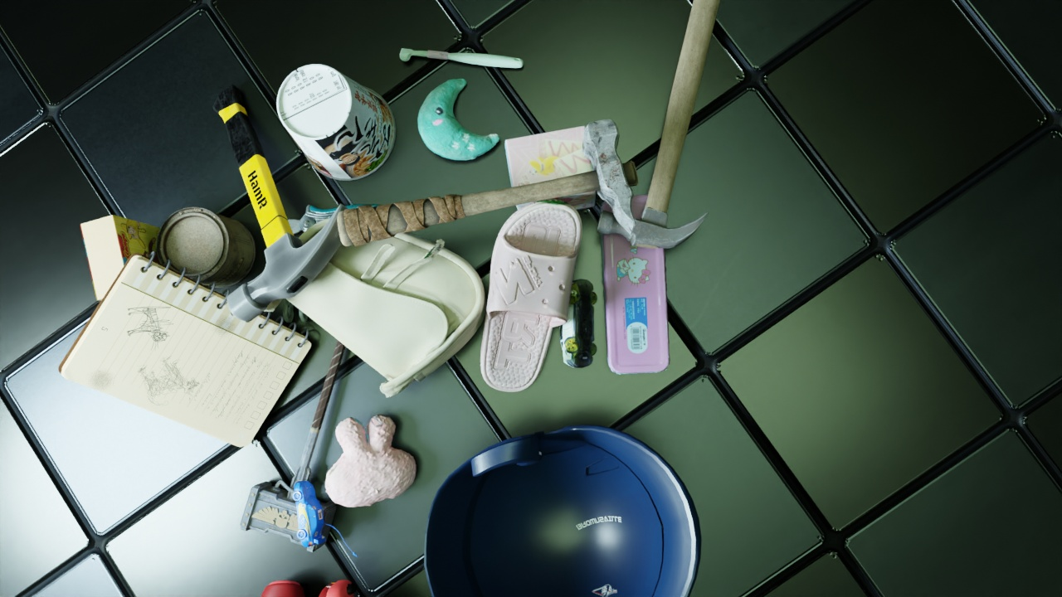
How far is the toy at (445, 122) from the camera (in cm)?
93.7
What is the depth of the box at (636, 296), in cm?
90.7
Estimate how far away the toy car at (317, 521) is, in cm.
87.0
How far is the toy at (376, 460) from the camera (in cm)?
90.1
